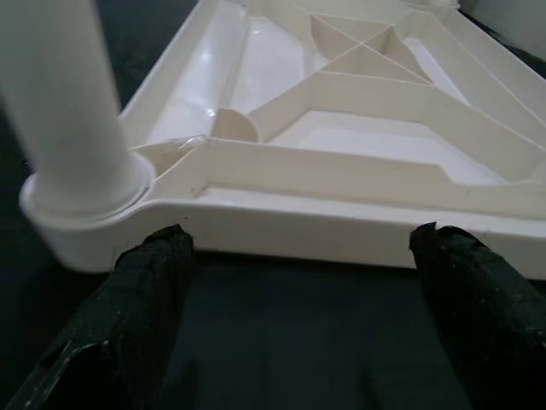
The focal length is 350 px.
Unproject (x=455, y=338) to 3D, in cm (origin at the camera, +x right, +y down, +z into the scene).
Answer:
(4.0, 3.0, 7.6)

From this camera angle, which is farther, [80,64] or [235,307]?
[235,307]

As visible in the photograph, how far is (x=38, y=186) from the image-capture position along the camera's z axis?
0.12m

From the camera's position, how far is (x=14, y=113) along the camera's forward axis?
4.10 inches

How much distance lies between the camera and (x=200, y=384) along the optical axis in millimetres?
120

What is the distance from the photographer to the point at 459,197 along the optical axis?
0.18 metres

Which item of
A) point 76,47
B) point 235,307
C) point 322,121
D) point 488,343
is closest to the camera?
point 488,343

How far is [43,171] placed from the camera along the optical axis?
118 mm

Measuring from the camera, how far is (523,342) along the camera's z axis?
0.06 metres

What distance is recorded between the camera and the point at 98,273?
0.14m

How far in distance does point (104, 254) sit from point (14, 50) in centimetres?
7.7

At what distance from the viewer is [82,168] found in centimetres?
11.8

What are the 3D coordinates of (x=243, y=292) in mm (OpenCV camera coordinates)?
(-13, 38, 146)

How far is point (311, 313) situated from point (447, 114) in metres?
0.19

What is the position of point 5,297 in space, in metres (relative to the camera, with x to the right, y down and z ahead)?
(-0.105, 0.037, 0.134)

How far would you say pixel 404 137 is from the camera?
0.811ft

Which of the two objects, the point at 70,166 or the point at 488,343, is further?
the point at 70,166

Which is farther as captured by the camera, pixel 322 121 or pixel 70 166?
pixel 322 121

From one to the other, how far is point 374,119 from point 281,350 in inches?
7.48

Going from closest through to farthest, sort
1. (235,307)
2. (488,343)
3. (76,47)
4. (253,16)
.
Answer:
(488,343) → (76,47) → (235,307) → (253,16)

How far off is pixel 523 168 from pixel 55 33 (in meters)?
0.25

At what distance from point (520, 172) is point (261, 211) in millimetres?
180

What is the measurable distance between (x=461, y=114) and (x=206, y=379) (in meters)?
0.23
